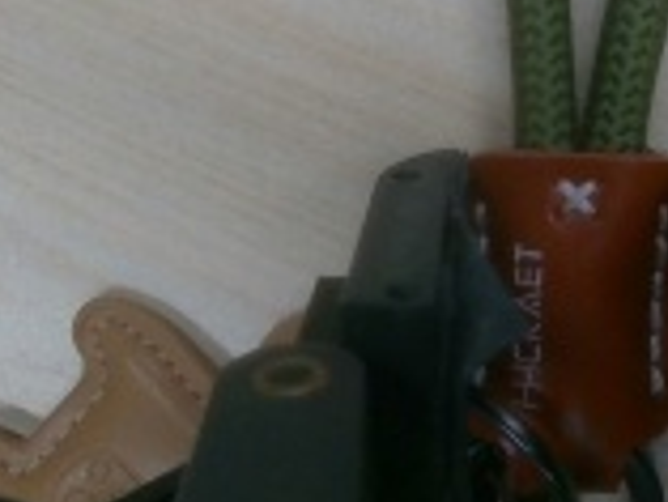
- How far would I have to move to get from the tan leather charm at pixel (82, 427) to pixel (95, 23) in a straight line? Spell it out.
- fifty-four millimetres
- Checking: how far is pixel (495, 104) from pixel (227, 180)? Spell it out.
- thirty-eight millimetres
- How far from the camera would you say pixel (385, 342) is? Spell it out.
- seventy-four millimetres
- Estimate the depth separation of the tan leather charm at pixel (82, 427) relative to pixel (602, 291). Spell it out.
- forty-four millimetres
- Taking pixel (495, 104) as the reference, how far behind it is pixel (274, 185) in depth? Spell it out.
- twenty-one millimetres
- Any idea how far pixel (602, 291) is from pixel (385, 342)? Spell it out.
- twenty-eight millimetres
